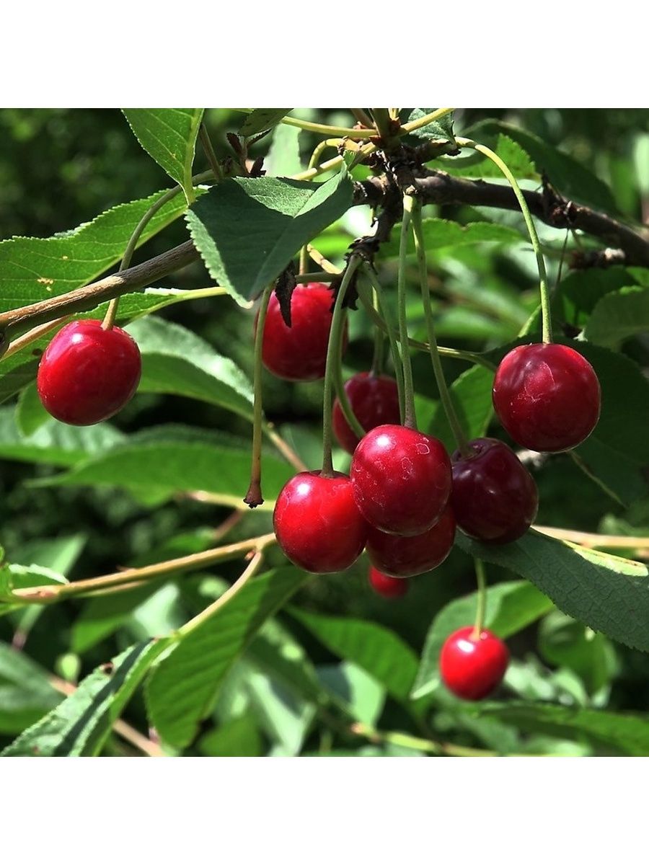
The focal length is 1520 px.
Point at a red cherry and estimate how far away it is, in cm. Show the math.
Location: (401, 479)
Edges: (384, 424), (416, 533)
Size in the image = sqrt((416 - 384)**2 + (533 - 424)**2) = 114 px
Real size ~ 1.9 cm
Depth = focal length * real size / size in the image = 1520 * 1.9 / 114 = 25.3 cm
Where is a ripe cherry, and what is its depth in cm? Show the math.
Location: (546, 396)
Edges: (510, 351), (583, 440)
Size in the image = sqrt((583 - 510)**2 + (440 - 351)**2) = 115 px
Real size ~ 2.0 cm
Depth = focal length * real size / size in the image = 1520 * 2.0 / 115 = 26.4 cm
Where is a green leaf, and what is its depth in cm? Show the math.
Location: (212, 656)
Edges: (155, 726), (285, 567)
Size in the image = sqrt((285 - 155)**2 + (726 - 567)**2) = 205 px
Real size ~ 5.0 cm
Depth = focal length * real size / size in the image = 1520 * 5.0 / 205 = 37.1 cm
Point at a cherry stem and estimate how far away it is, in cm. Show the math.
Location: (432, 336)
Edges: (414, 203), (463, 455)
Size in the image = sqrt((463 - 414)**2 + (455 - 203)**2) = 257 px
Real size ~ 4.8 cm
Depth = focal length * real size / size in the image = 1520 * 4.8 / 257 = 28.4 cm
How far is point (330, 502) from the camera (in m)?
0.27
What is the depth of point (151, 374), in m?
0.39
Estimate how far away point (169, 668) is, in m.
0.37
